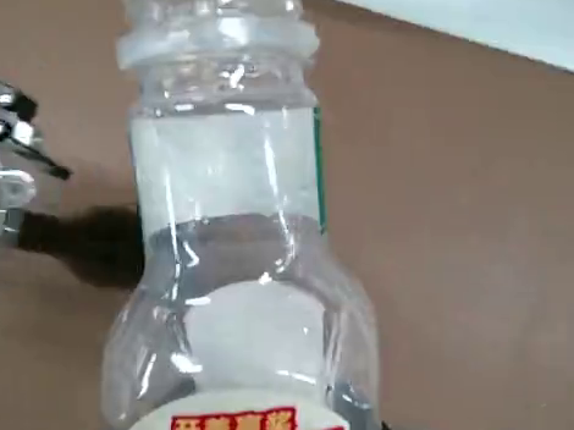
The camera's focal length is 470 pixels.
Prompt: Depth reading at the spot at <56, 413>, in centimeters?
Response: 57.8 cm.

Prompt: How far from the camera would you say the spot at <221, 82> is, in centimeters?
Response: 11.2 cm.

Prompt: Need depth of the spot at <377, 14> from the camera. (in centimeters)
Response: 62.8 cm.

Prompt: Along the viewing direction, how far away is the spot at <309, 308>, in centimeters?
Response: 10.7 cm.

Prompt: Where along the depth axis is the spot at <81, 409>, counting from the camera, in centimeters?
Response: 57.6 cm.

Prompt: Measure how far the spot at <309, 308> and the spot at <221, 82> are from each other. (in centimeters)
Response: 5.6 cm.

